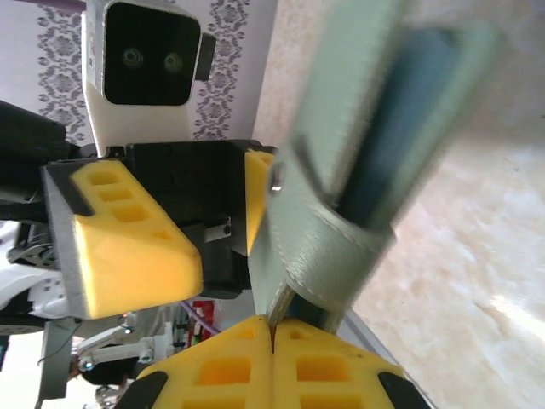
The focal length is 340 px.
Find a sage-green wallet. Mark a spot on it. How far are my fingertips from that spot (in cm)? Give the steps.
Where the fingertips would meet: at (274, 334), depth ≈ 9.3 cm
Sage-green wallet: at (390, 87), depth ≈ 6.3 cm
Ahead = object depth - fingertip depth = 6.3 - 9.3 = -3.0 cm
Right of the fingertips ≈ 2.1 cm
Down from the fingertips ≈ -5.8 cm
Total distance = √(ahead² + right² + down²) = √((-3.0)² + 2.1² + (-5.8)²) = 6.9 cm
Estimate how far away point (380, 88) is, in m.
0.064
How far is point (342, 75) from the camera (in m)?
0.064
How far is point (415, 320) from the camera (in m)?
0.263
